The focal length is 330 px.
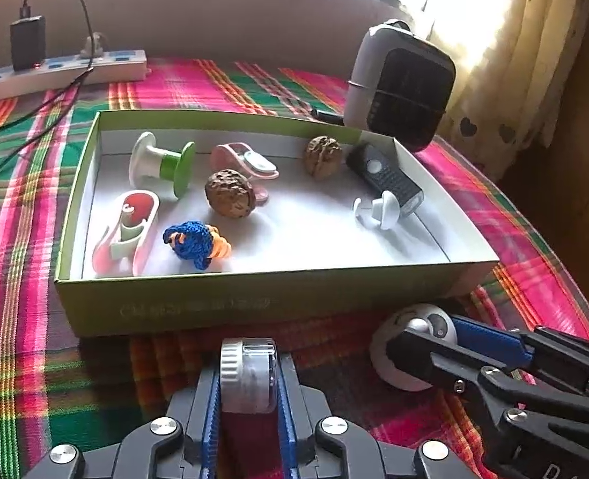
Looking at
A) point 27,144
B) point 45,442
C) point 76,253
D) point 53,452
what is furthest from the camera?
point 27,144

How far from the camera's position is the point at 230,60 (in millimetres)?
491

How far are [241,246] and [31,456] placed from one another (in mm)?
141

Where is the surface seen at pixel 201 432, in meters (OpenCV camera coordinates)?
(-0.022, 0.048, 0.070)

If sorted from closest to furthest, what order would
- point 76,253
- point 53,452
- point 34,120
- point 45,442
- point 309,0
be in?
point 53,452, point 45,442, point 76,253, point 34,120, point 309,0

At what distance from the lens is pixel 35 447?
2.84 inches

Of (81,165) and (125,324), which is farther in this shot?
(81,165)

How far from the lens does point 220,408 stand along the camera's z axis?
9.6 centimetres

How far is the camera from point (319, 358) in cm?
14.0

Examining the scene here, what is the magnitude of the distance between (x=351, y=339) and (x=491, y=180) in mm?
952

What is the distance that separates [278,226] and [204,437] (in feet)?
0.455

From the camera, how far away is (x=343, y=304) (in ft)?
0.506

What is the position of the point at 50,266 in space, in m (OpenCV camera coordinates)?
(-0.117, 0.010, 0.127)

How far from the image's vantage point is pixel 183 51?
48.9 cm

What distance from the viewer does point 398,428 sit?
125 mm

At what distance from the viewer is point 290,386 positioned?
9.3 centimetres

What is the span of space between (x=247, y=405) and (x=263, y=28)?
61.5 cm

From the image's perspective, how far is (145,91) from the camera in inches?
12.10

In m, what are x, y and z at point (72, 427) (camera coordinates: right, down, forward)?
(-0.078, 0.066, 0.084)

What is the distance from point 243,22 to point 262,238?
50.7 cm

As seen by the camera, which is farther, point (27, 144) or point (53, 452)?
point (27, 144)

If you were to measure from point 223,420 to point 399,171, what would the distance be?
212 mm

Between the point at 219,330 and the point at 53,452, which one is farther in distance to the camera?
the point at 219,330
